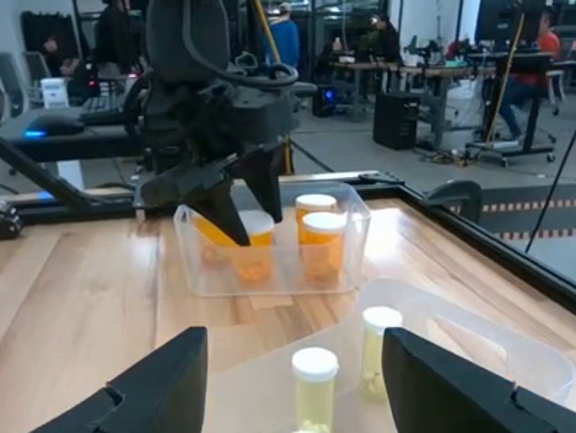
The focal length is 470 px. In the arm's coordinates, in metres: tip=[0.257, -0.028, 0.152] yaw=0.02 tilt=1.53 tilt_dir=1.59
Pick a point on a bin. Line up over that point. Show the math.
Bin: at (274, 275)
Going straight down, the gripper lands: below the image
Error right in the image ≈ 0.006 m
Error up in the image ≈ 0.355 m
Image right, in the arm's axes = (cos(yaw), sin(yaw)) = (cos(0.02), sin(0.02)) = (1.000, 0.020)
Image up, in the arm's axes = (-sin(yaw), cos(yaw)) = (-0.020, 1.000)
Move = error right × image right + error up × image up = 0.006 × (1.000, 0.020) + 0.355 × (-0.020, 1.000) = (-0.001, 0.355) m
Target = tip + move = (0.257, -0.028) + (-0.001, 0.355) = (0.256, 0.327) m
Distance to move = √((-0.001)² + 0.355²) = 0.355 m
Lined up before moving (within 0.02 m)? 0.355 ≥ 0.02, so no
